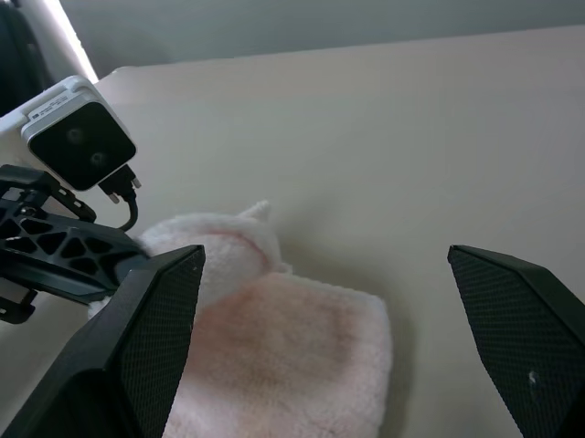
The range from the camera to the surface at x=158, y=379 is 7 centimeters.
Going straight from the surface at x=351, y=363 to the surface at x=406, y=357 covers 3 centimeters.
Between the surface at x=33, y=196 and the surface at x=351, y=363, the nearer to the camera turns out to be the surface at x=33, y=196.
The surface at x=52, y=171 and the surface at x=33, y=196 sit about 2 centimeters from each other.
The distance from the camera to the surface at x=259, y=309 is 21 centimeters.
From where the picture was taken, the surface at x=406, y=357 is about 17 centimeters away.
